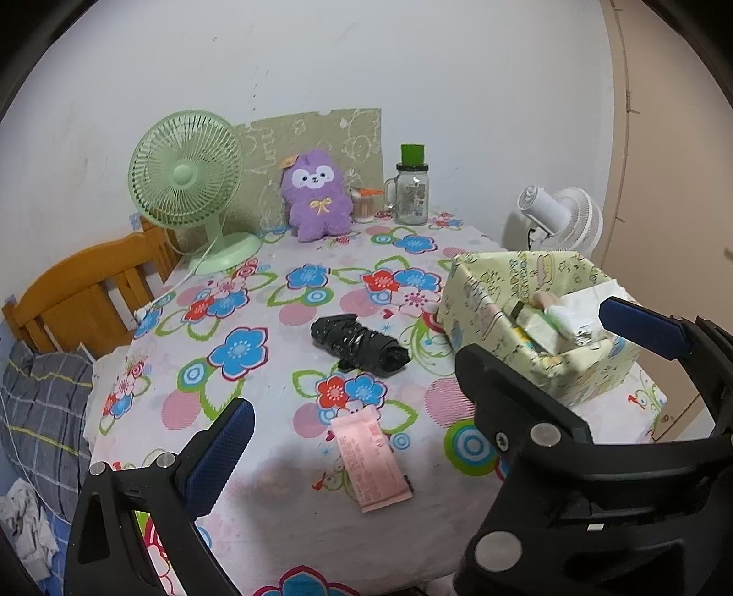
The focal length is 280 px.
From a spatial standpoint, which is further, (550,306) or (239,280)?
(239,280)

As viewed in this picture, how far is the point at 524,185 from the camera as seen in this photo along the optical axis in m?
0.771

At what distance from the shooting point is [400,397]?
0.261m

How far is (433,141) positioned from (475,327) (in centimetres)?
62.9

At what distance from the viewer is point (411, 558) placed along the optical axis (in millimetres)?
145

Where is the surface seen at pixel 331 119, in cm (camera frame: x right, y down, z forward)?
(-9.0, -47.3, 54.0)

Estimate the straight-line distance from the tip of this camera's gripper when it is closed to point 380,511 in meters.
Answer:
0.119

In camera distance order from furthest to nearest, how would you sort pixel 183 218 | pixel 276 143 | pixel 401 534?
pixel 276 143, pixel 183 218, pixel 401 534

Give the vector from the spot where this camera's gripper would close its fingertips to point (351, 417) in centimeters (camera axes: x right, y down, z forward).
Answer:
(-1.6, 5.1, 11.0)

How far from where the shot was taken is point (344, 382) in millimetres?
280

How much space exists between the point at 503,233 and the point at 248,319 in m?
0.858

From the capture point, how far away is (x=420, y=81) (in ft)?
1.697

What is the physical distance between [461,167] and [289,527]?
85.9cm

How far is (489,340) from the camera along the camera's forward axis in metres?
0.207

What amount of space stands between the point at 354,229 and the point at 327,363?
396mm

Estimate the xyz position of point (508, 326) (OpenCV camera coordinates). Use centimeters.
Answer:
(9.9, 0.4, 18.4)

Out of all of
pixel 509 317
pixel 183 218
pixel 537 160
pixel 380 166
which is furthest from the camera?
pixel 537 160

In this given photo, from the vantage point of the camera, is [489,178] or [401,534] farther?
[489,178]

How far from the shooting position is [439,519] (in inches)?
6.60

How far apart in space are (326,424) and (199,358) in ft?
0.648

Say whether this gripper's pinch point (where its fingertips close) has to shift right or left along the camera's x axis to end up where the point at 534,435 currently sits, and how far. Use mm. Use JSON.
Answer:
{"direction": "right", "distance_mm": 34}

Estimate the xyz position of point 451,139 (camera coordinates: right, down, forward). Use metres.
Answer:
(0.226, -0.495, 0.635)

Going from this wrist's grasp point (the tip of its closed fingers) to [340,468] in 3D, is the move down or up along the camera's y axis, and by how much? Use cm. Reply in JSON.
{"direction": "down", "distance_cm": 8.6}

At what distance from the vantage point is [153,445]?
210 mm

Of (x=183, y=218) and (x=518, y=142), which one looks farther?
(x=518, y=142)

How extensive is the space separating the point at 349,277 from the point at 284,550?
37.8 cm

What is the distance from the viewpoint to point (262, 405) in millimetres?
259
